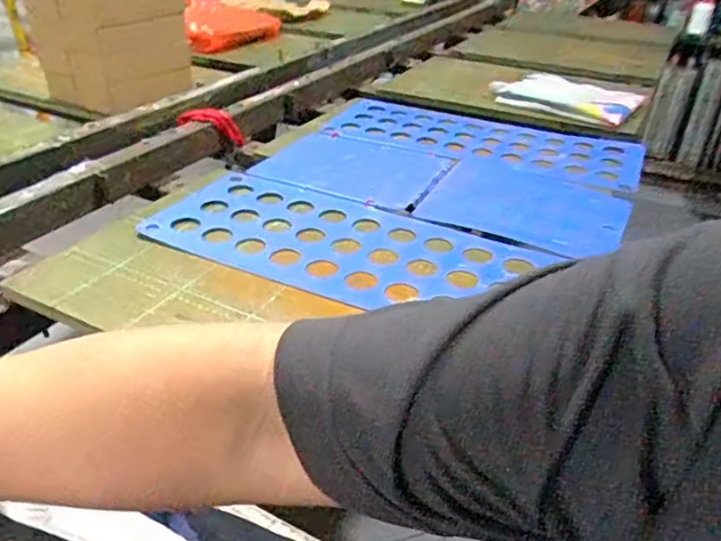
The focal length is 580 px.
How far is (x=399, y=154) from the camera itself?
99.9 cm

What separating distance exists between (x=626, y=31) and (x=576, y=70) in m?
0.45

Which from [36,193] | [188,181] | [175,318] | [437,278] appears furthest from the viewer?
[188,181]

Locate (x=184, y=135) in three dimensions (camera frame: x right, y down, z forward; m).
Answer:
(-0.296, -0.227, 0.975)

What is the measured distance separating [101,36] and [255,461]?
118.5cm

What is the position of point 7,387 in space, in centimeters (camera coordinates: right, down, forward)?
(-14.3, 4.7, 23.4)

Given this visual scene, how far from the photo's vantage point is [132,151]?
0.90 meters

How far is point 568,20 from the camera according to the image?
200.6 centimetres

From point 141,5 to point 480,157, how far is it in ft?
2.40

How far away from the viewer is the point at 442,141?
1059mm

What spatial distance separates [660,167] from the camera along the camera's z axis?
86.75 inches

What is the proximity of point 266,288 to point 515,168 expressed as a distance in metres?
0.51

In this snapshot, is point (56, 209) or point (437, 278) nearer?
point (437, 278)

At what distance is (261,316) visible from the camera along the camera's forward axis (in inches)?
24.94

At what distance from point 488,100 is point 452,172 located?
1.136 ft

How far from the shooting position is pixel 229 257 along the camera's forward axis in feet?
2.40

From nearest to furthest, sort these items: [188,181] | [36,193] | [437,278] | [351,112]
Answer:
[437,278]
[36,193]
[188,181]
[351,112]

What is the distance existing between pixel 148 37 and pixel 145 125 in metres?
0.34

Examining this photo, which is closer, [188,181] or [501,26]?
[188,181]

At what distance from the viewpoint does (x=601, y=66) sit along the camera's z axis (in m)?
1.40

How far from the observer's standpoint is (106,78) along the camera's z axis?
1.23 meters

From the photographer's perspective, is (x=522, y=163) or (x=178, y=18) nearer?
(x=522, y=163)

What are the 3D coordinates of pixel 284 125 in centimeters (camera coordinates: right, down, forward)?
(-16.7, -31.6, 126.9)
